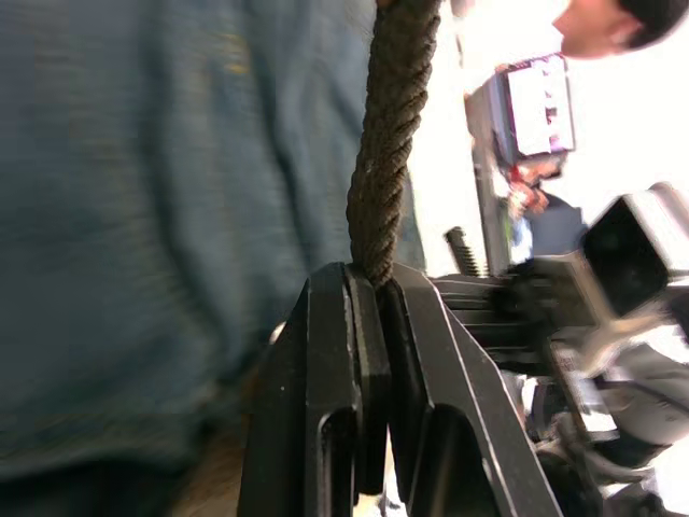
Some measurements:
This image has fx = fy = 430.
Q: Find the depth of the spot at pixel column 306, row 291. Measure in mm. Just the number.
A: 76
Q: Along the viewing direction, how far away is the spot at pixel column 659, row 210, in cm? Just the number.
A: 15.8
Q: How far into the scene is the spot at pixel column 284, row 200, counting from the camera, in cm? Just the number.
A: 21.1
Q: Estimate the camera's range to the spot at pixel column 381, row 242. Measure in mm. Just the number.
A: 79
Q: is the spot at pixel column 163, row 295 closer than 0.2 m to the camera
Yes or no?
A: yes
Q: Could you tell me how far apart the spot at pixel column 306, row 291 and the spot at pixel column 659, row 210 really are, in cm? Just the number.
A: 15.2
